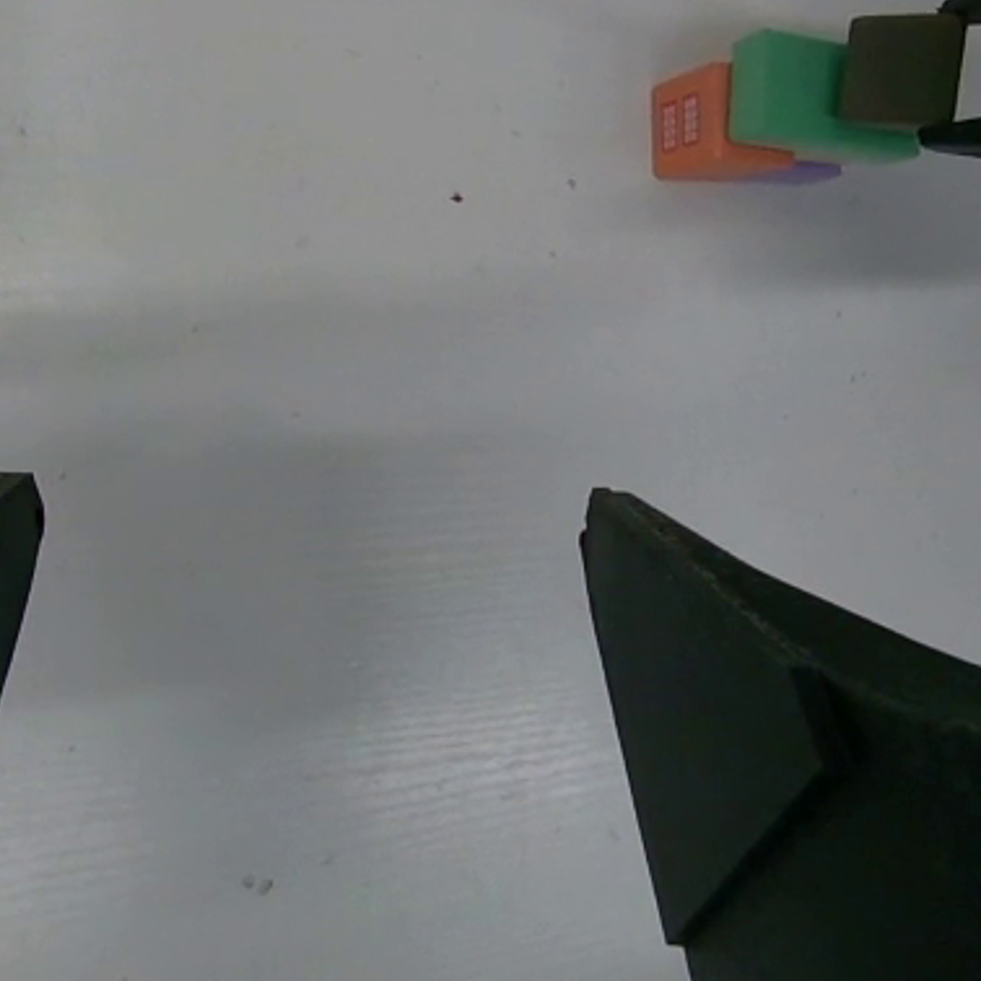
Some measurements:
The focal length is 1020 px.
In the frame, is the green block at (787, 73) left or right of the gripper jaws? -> right
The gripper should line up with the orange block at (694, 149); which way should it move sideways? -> right
